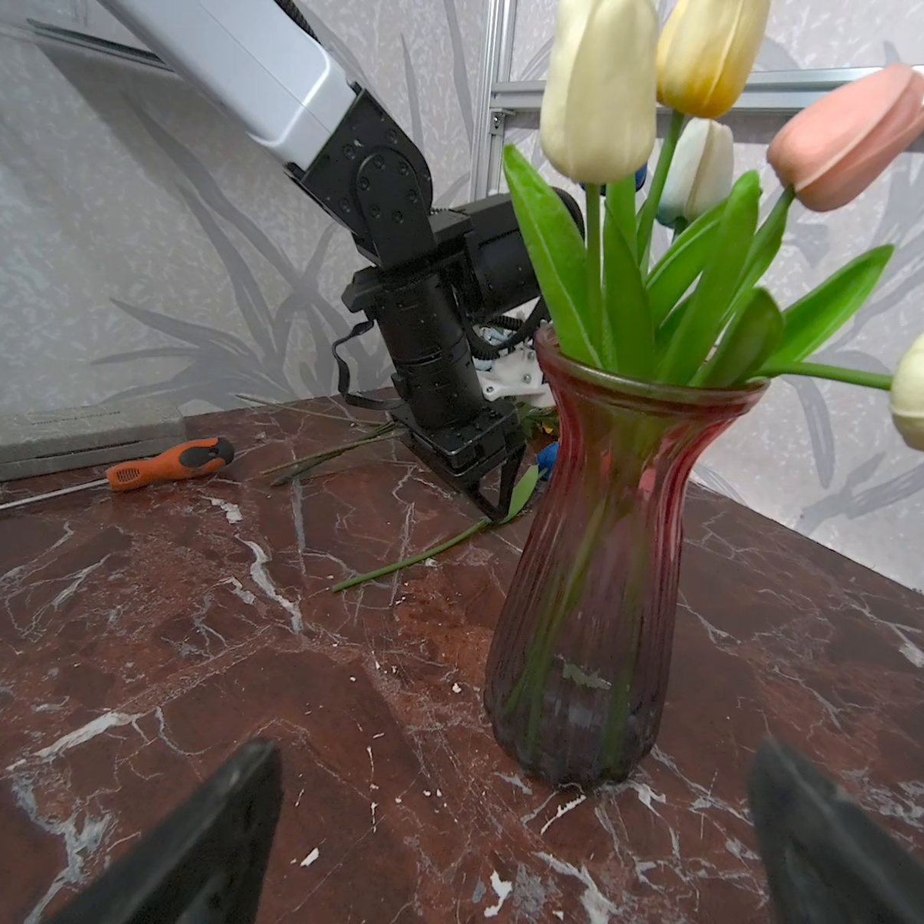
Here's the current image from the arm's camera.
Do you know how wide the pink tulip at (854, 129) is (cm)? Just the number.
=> 3.1
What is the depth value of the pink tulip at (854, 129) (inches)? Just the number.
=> 6.8
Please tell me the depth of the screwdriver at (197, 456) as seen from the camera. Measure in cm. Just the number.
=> 49.0
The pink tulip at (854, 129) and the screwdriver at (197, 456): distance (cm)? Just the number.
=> 52.7
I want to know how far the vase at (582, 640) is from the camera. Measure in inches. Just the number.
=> 9.6
